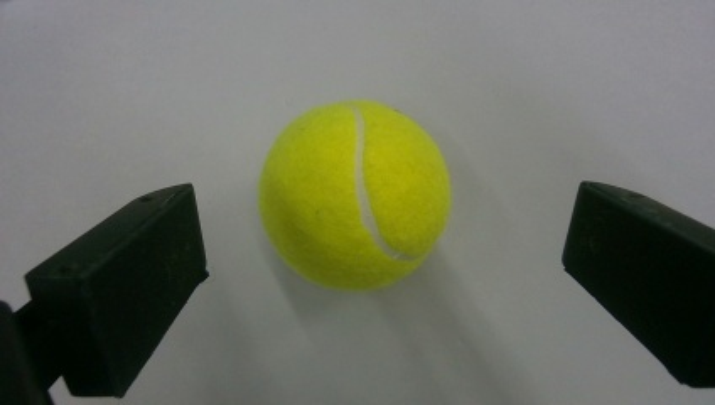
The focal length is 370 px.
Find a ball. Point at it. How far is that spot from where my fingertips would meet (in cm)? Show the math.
Where the fingertips would meet: pixel (385, 223), depth ≈ 11.2 cm
Ball: pixel (354, 193), depth ≈ 10.3 cm
Forward = object depth - fingertip depth = 10.3 - 11.2 = -0.9 cm
Right of the fingertips ≈ -0.9 cm
Down from the fingertips ≈ -0.9 cm
Straight-line distance = √(forward² + right² + down²) = √((-0.9)² + (-0.9)² + (-0.9)²) = 1.6 cm
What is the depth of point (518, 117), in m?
0.182
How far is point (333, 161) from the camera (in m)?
0.105
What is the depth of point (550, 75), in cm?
19.0
